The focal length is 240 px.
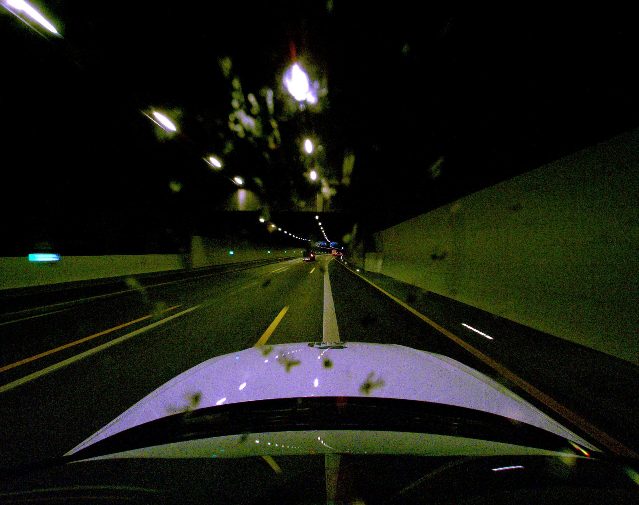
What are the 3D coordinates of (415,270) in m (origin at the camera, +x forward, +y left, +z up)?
(10.83, -4.13, -0.85)

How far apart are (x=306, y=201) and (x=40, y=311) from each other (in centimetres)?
1719

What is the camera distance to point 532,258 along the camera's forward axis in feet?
15.6

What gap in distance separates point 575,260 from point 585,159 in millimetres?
1577

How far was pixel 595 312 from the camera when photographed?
3.57 m

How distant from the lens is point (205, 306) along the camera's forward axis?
22.2 feet

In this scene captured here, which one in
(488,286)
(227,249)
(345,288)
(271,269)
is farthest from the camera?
(227,249)

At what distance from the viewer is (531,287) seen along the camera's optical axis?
4.74 metres

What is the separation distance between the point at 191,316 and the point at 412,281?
8.76 metres

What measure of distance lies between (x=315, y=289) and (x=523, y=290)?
22.2 ft

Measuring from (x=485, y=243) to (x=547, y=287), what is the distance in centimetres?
199

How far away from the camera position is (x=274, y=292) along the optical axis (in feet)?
29.7

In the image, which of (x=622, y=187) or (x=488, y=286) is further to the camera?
(x=488, y=286)

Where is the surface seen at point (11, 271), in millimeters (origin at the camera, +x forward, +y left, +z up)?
(9625, 12587, -818)

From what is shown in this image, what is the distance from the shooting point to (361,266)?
22843mm

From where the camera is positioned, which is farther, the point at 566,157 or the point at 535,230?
the point at 535,230

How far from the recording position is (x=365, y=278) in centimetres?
1409

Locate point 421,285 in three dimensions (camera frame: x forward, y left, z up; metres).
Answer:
(9.78, -3.99, -1.39)

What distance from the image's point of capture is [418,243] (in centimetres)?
1066

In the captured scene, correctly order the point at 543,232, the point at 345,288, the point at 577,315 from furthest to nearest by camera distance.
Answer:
1. the point at 345,288
2. the point at 543,232
3. the point at 577,315

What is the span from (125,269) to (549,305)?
775 inches

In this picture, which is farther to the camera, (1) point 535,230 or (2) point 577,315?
(1) point 535,230

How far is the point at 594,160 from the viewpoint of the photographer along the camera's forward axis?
3491 mm
